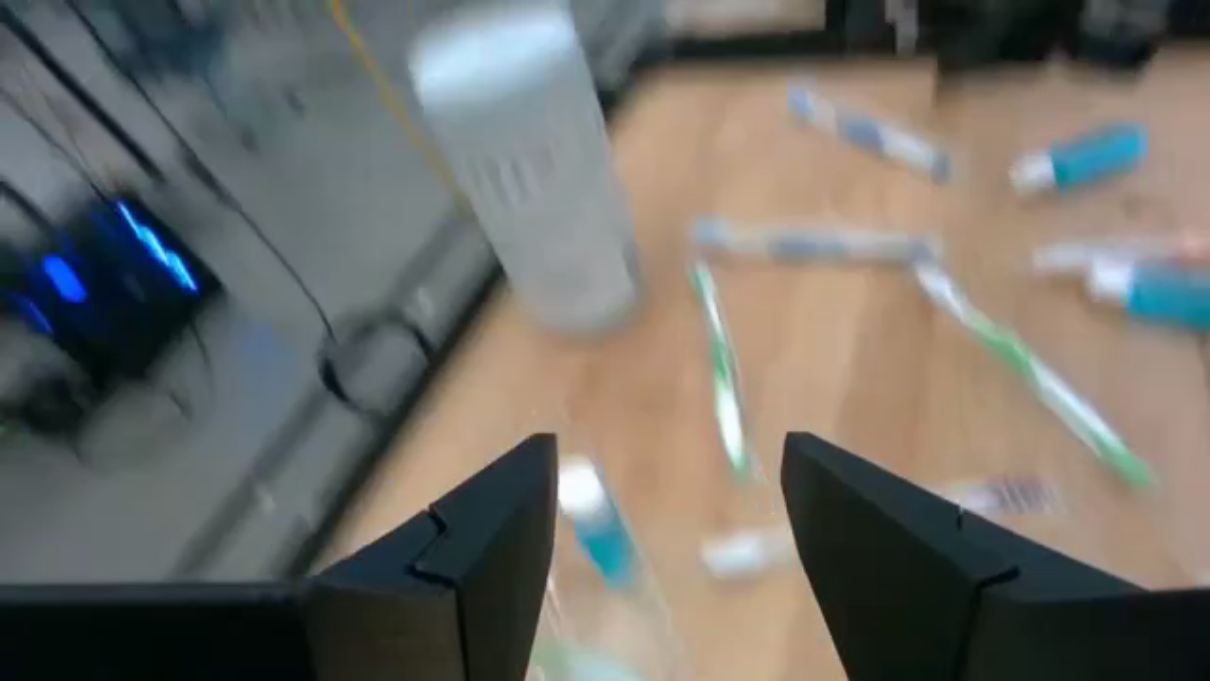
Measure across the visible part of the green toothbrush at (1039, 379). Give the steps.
Real size ≈ 18.7 cm
Opposite edges: (920, 265), (1150, 485)
Size in the image = √((1150 - 920)² + (485 - 265)²) = 318 px
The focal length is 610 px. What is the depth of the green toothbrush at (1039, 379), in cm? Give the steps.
Distance = focal length × real size / size in the image = 610 × 18.7 / 318 = 35.9 cm
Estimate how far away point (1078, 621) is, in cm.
4.7
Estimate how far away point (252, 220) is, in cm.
253.6
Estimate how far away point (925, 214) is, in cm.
47.7
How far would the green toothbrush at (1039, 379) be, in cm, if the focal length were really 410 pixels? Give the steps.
Distance = focal length × real size / size in the image = 410 × 18.7 / 318 = 24.1 cm
